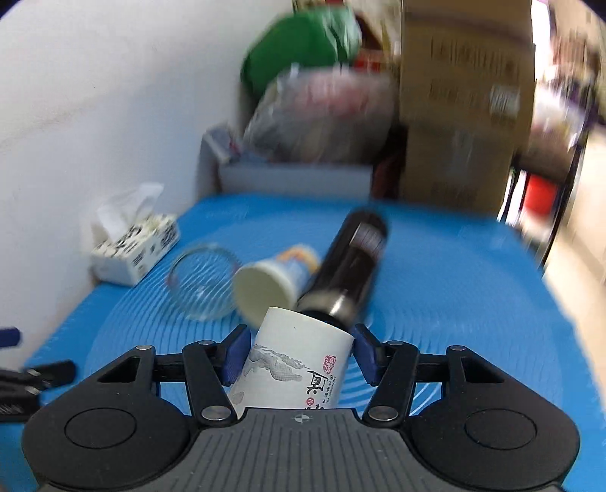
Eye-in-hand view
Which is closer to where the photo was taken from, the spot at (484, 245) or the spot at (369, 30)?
the spot at (484, 245)
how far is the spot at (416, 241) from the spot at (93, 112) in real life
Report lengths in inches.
~22.1 in
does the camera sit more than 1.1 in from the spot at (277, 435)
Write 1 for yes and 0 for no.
1
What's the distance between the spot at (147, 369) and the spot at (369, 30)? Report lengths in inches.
~50.1 in
